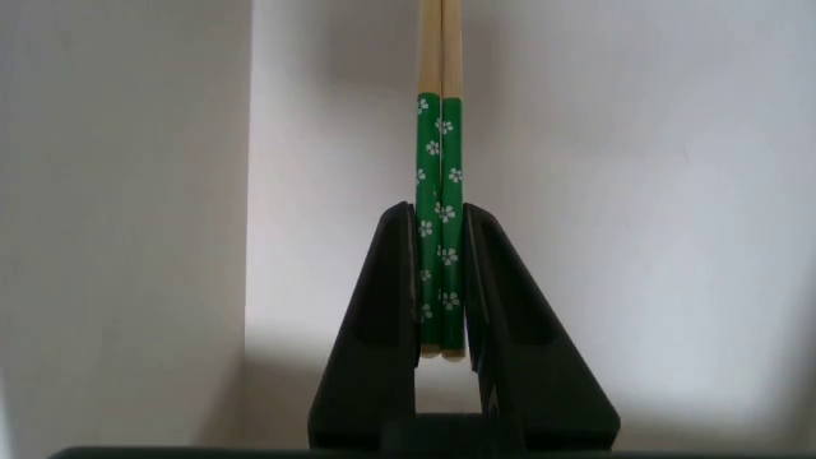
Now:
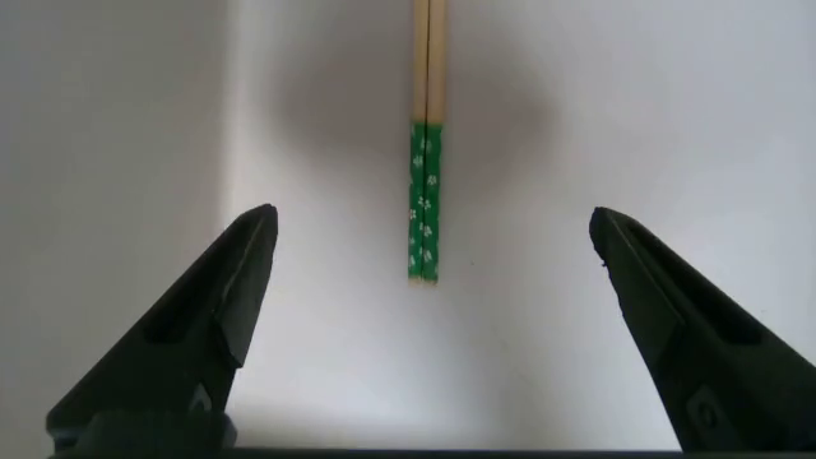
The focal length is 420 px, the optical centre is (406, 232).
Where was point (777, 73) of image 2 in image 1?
[777, 19]
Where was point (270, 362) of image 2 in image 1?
[286, 301]
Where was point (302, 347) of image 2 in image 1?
[315, 287]
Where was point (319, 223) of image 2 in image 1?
[330, 170]
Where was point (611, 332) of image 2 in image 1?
[604, 273]
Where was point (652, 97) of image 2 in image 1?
[652, 45]
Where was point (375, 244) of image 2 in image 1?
[383, 189]
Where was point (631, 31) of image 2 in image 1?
out of view
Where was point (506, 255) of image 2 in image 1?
[507, 200]
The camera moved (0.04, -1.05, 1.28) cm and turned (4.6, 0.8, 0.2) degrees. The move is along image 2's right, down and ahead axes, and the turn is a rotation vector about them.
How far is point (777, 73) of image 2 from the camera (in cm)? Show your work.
In image 1: (777, 19)
Lens distortion: small
With the camera's turn undone = (777, 19) rotated by (-4.6, -0.8, -0.2) degrees = (753, 61)
Shift in x = 753 - 777 = -24 px
Pixels from centre = 753 - 406 = 347 px
Depth = (focal length * move right - pixels from centre * move ahead) / shift = (420 * 0.04 - 347 * 1.28) / (-24) = (16.8 - 444.16) / (-24) = -427.36 / (-24) = 17.8 cm
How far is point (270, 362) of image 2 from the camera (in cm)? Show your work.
In image 1: (286, 301)
Lens distortion: small
With the camera's turn undone = (286, 301) rotated by (-4.6, -0.8, -0.2) degrees = (278, 337)
Shift in y = 337 - 362 = -25 px
Pixels from centre = 337 - 232 = 105 px
Depth = (focal length * move down - pixels from centre * move ahead) / shift = (420 * (-1.05) - 105 * 1.28) / (-25) = (-441 - 134.4) / (-25) = -575.4 / (-25) = 23.0 cm
